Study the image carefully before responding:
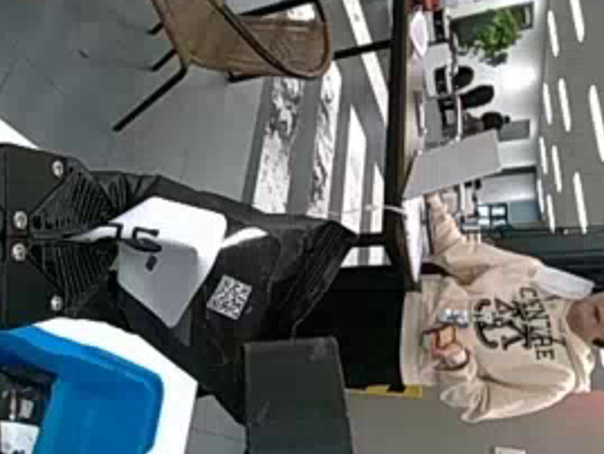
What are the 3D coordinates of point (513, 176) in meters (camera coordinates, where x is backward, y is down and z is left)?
(-10.406, -1.048, -4.363)

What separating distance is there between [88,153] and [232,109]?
1.085 metres

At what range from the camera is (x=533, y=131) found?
10.020 m

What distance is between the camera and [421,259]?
148.7 centimetres

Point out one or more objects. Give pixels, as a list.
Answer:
- black packet [277, 266]

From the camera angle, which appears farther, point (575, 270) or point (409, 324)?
point (575, 270)

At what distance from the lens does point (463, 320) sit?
1.397m

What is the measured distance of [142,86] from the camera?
1.818 meters

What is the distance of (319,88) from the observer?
388.0 cm

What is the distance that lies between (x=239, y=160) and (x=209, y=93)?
38.7 cm

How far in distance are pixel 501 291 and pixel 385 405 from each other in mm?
1084

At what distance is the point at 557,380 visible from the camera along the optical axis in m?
1.315

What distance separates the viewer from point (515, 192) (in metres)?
10.304

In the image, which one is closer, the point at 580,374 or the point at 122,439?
the point at 122,439

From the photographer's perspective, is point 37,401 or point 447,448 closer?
point 37,401

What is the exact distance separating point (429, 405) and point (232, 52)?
5.673 feet

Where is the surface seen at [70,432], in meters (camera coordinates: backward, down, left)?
(-0.501, 0.222, 0.249)

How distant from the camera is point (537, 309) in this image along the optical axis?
4.578 feet
